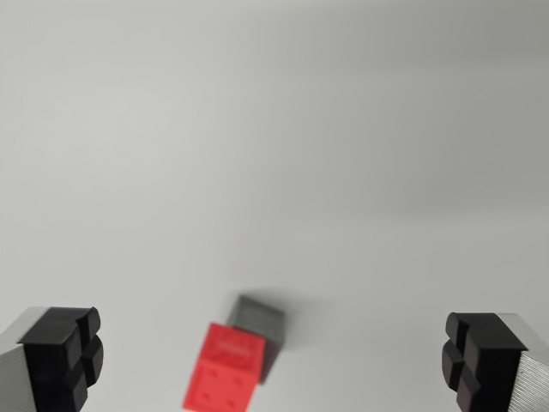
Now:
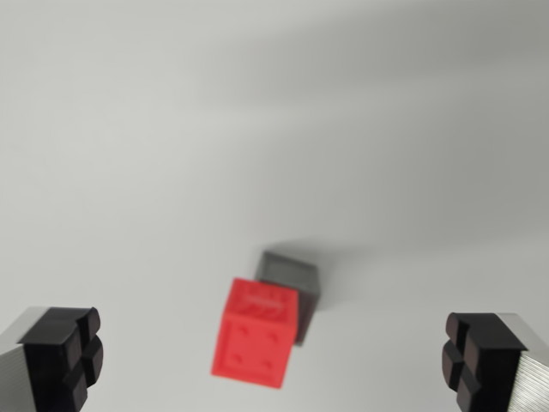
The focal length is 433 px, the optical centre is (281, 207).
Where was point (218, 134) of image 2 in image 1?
[209, 193]
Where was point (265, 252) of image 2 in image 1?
[240, 296]
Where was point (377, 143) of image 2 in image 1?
[346, 215]
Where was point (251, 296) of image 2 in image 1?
[224, 342]
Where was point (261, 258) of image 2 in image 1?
[236, 302]
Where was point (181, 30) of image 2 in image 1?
[186, 105]
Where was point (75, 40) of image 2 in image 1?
[92, 103]
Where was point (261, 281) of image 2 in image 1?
[233, 327]
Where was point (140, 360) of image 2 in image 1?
[118, 379]
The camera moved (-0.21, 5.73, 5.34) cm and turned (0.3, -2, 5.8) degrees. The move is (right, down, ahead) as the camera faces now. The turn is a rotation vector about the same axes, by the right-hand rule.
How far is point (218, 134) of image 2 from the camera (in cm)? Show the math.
In image 1: (209, 193)
Lens distortion: small
Corrected for the turn = (209, 193) rotated by (-0.3, 2, -5.8) degrees = (224, 202)
Shift in y = 202 - 134 = 68 px
Pixels from centre = 202 - 207 = -5 px
Depth = (focal length × move down - pixels from centre × move ahead) / shift = (433 × 5.73 - (-5) × 5.34) / 68 = (2481.09 - (-26.7)) / 68 = 2507.79 / 68 = 36.9 cm
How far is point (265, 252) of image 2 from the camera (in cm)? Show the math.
In image 1: (240, 296)
Lens distortion: small
Corrected for the turn = (240, 296) rotated by (-0.3, 2, -5.8) degrees = (264, 301)
Shift in y = 301 - 252 = 49 px
Pixels from centre = 301 - 207 = 94 px
Depth = (focal length × move down - pixels from centre × move ahead) / shift = (433 × 5.73 - 94 × 5.34) / 49 = (2481.09 - 501.96) / 49 = 1979.13 / 49 = 40.4 cm
